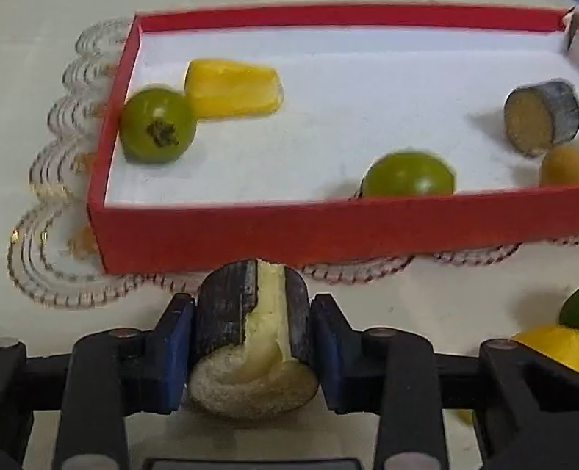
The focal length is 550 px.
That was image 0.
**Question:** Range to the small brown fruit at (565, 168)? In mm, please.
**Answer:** 223 millimeters.

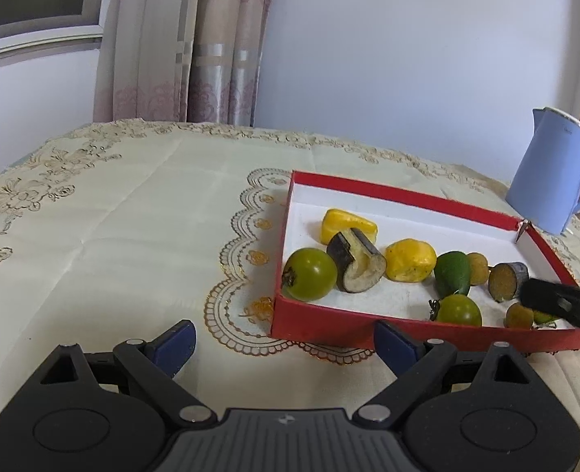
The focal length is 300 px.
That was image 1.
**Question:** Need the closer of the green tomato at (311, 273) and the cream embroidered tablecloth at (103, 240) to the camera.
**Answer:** The green tomato.

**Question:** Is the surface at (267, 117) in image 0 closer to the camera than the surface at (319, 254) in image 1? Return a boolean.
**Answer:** False

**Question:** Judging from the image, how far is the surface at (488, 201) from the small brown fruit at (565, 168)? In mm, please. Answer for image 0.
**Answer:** 63 millimeters.

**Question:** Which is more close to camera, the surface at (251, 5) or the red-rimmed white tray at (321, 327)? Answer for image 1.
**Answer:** The red-rimmed white tray at (321, 327).

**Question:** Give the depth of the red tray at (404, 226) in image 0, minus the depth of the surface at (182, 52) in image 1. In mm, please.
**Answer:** -491 millimeters.

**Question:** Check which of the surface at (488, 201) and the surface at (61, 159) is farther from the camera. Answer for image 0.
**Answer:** The surface at (61, 159).

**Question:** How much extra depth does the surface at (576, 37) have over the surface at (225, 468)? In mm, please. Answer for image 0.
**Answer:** 285 millimeters.

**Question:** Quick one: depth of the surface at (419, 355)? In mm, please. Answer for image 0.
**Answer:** 95 millimeters.

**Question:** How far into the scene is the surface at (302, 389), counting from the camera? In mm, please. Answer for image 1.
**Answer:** 147 millimeters.

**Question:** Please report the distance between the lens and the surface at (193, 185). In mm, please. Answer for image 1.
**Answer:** 325 millimeters.

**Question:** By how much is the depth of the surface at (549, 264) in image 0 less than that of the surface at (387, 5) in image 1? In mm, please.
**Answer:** 649 millimeters.

